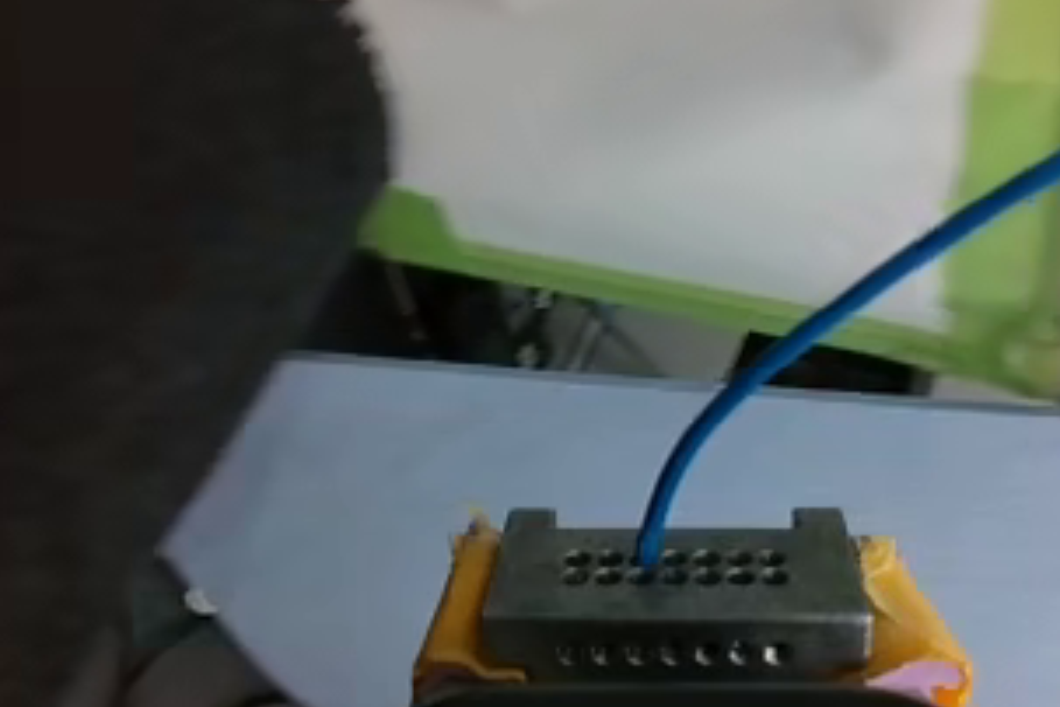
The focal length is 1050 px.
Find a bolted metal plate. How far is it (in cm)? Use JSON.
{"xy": [746, 614], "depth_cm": 10.9}
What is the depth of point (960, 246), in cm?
39.4
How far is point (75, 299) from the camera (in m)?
0.368
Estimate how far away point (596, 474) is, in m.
0.525
